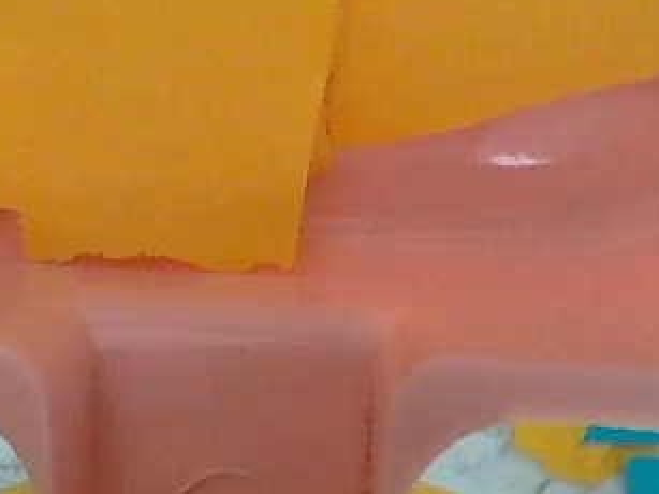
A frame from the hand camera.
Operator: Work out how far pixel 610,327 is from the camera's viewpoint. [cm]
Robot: 7.2 cm
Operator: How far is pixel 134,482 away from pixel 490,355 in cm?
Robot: 3.1 cm
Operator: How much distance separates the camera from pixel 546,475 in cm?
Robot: 47.2 cm
